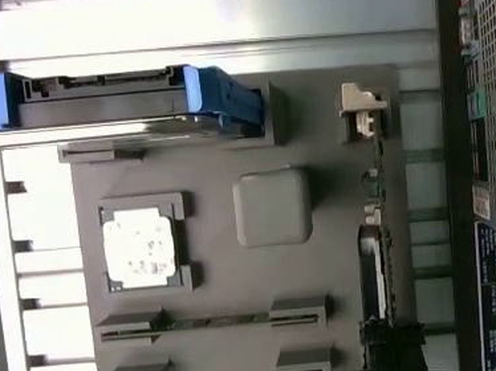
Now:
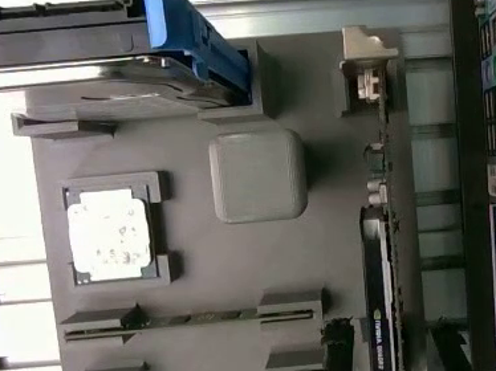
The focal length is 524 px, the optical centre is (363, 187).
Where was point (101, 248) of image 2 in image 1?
[132, 259]
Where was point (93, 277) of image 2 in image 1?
[125, 285]
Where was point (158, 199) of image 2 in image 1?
[182, 216]
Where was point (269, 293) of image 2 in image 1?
[279, 299]
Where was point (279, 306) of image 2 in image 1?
[287, 311]
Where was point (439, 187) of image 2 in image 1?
[431, 205]
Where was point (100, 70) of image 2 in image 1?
[146, 126]
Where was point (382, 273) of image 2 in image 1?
[377, 284]
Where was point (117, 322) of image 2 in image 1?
[146, 325]
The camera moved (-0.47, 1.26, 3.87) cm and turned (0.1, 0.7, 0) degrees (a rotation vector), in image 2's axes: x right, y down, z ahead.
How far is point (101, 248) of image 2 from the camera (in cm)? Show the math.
Match in image 1: (132, 259)
Lens distortion: small
Corrected for the turn = (132, 259) rotated by (-0.1, -0.7, 0) degrees = (124, 260)
Parallax in x = 124 - 101 = 23 px
Pixels from centre = 124 - 363 = -239 px
Depth = (focal length × move right - pixels from centre × move ahead) / parallax = (524 × (-0.47) - (-239) × 3.87) / 23 = (-246.28 - (-924.93)) / 23 = 678.65 / 23 = 29.5 cm
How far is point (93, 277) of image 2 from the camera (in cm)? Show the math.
Match in image 1: (125, 285)
Lens distortion: small
Corrected for the turn = (125, 285) rotated by (-0.1, -0.7, 0) degrees = (117, 287)
Parallax in x = 117 - 93 = 24 px
Pixels from centre = 117 - 363 = -246 px
Depth = (focal length × move right - pixels from centre × move ahead) / parallax = (524 × (-0.47) - (-246) × 3.87) / 24 = (-246.28 - (-952.02)) / 24 = 705.74 / 24 = 29.4 cm
